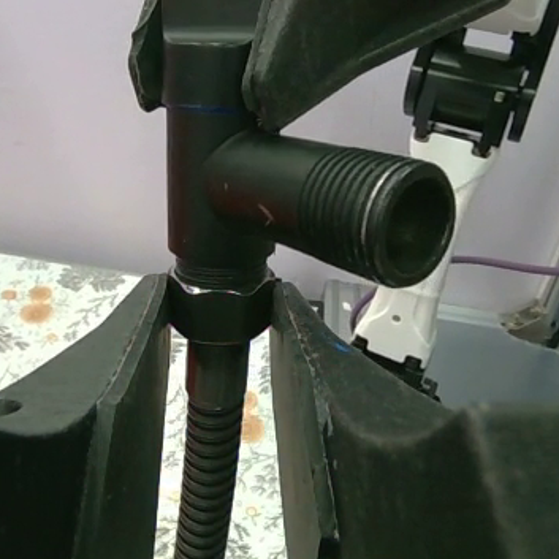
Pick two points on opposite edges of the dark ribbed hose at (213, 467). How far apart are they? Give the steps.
True size ≈ 1.3 cm
Opposite edges: (183, 465), (236, 469)
Size in the image = √((236 - 183)² + (469 - 465)²) = 53 px
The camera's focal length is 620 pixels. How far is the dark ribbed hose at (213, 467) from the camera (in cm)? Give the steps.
Distance from the camera = focal length · true size / size in the image = 620 · 1.3 / 53 = 15.2 cm
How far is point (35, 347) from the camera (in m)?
0.72
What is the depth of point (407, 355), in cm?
51.6
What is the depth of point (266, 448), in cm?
61.8
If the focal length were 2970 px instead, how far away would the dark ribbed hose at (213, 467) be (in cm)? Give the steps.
Distance from the camera = focal length · true size / size in the image = 2970 · 1.3 / 53 = 72.8 cm
